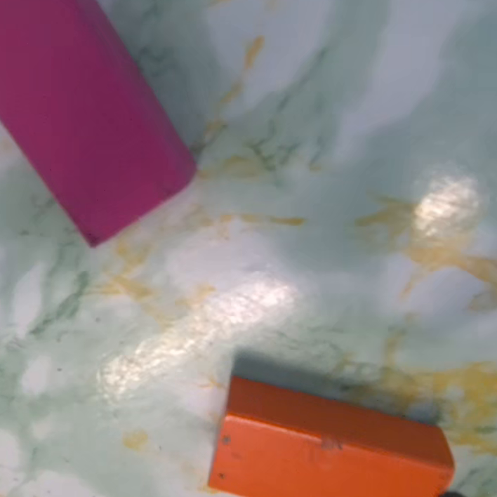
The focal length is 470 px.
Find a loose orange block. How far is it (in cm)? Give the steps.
Position in the image: (328, 468)
Edge pixels: (220, 430), (444, 489)
Apparent size = √((444 − 220)² + (489 − 430)²) = 232 px
True size ≈ 6.0 cm
Depth = focal length × true size / apparent size = 470 × 6.0 / 232 = 12.2 cm
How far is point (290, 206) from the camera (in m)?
0.113
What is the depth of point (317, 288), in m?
0.121
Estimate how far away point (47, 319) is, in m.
0.137
